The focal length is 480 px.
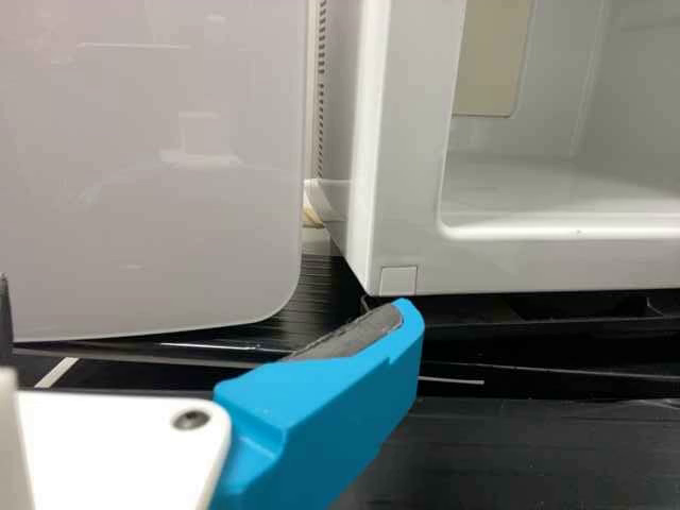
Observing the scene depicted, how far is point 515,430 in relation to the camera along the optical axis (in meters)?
0.208

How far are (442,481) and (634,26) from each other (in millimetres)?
470

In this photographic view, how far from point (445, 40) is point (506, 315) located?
0.140 m

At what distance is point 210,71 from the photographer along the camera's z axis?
0.220 metres

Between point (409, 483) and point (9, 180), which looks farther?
point (9, 180)

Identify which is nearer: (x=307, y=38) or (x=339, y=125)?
(x=307, y=38)

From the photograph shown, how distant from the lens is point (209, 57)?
0.714ft

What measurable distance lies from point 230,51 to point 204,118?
0.106 feet

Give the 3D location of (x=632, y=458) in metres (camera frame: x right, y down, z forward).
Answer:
(0.120, 0.084, 0.197)

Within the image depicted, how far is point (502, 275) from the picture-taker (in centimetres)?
24.8

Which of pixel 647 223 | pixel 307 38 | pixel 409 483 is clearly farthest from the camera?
pixel 647 223

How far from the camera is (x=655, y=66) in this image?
432 mm

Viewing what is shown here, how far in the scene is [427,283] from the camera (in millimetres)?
244

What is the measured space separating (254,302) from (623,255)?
20.0cm

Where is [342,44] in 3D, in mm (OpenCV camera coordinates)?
(2, -113, 259)

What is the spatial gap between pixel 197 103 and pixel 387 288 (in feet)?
0.418

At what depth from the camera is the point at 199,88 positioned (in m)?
0.222

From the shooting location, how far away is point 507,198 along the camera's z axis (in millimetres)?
322

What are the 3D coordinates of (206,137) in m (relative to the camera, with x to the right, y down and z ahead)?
(-0.064, -0.056, 0.231)

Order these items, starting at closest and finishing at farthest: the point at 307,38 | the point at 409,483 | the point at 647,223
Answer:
the point at 409,483 < the point at 307,38 < the point at 647,223

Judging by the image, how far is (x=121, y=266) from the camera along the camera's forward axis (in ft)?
0.824

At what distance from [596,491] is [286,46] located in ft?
0.738

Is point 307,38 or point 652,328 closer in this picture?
point 307,38
